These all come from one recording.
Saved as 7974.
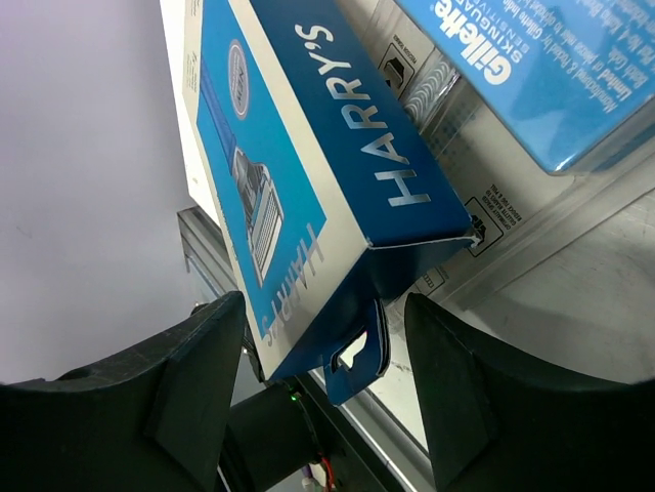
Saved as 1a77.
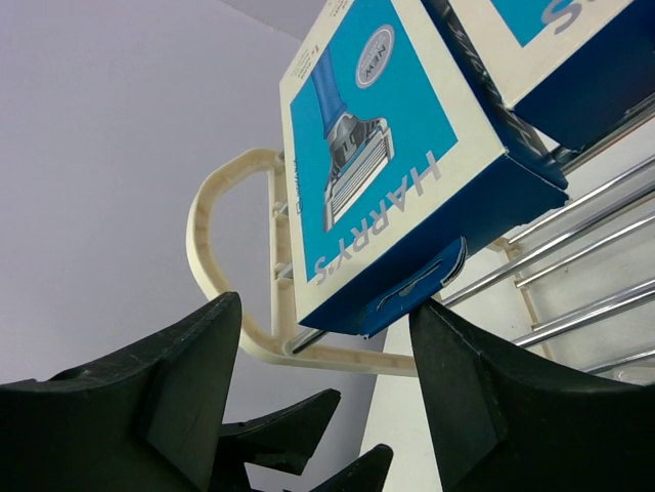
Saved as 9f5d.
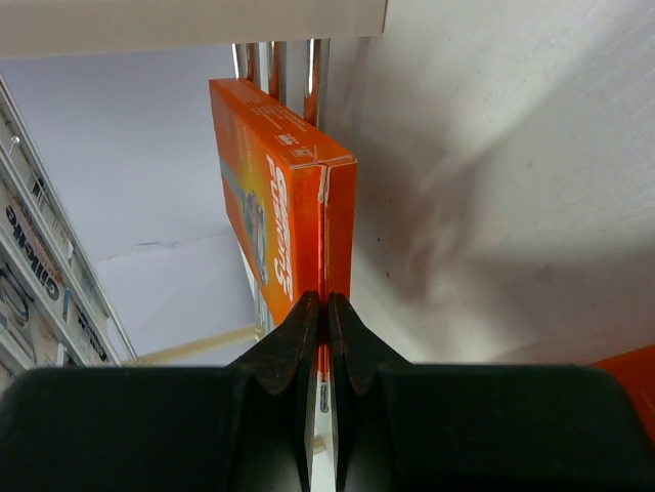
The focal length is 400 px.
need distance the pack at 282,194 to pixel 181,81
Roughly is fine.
33 cm.
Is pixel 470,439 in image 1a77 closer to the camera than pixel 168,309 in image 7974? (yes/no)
Yes.
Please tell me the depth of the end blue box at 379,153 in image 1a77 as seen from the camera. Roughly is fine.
15 cm.
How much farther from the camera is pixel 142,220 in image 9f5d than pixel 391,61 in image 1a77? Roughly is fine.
50 cm.
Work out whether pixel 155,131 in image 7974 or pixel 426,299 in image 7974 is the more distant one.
Pixel 155,131 in image 7974.
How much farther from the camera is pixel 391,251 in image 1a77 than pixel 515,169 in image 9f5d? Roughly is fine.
2 cm.
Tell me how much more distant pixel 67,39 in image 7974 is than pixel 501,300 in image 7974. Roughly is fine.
21 cm.
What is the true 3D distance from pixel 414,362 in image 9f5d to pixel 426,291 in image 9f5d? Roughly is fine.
5 cm.
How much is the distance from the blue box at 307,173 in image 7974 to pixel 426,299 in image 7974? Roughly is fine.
6 cm.
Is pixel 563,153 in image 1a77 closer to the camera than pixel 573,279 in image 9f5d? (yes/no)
No.
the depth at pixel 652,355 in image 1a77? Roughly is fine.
38 cm.
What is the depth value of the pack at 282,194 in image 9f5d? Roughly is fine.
14 cm.
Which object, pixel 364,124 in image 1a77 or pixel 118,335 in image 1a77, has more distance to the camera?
Pixel 118,335 in image 1a77.
